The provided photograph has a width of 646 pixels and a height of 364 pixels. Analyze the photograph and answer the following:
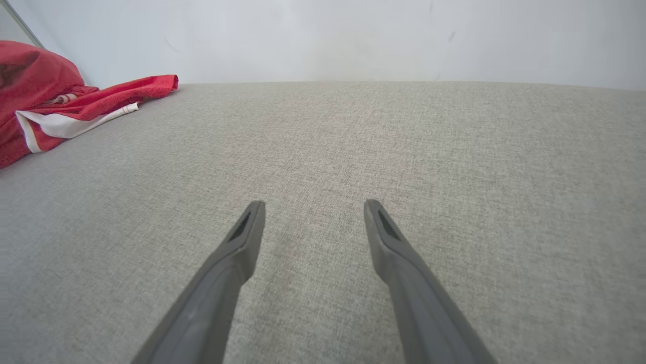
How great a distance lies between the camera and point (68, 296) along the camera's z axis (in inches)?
5.00

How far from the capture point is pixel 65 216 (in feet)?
0.58

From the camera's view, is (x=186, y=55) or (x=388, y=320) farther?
(x=186, y=55)

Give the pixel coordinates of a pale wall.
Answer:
(353, 35)

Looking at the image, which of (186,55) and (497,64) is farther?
(186,55)

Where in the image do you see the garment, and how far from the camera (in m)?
(46, 101), 0.278 m

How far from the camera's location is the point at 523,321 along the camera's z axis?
8.7 centimetres

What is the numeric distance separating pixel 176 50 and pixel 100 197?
50.2cm

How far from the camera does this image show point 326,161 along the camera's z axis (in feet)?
0.55

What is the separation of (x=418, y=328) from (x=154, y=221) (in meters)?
0.16

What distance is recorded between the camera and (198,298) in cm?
6.2

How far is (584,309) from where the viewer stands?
85 mm

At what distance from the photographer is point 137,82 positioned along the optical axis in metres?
0.34

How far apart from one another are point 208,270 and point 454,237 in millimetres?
104

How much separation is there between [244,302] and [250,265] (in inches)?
1.48

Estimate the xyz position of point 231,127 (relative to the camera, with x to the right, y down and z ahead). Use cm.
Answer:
(-8.2, -4.7, 22.5)

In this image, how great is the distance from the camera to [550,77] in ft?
1.06

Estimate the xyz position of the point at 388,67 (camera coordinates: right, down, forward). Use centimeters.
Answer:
(10.8, -18.2, 40.0)
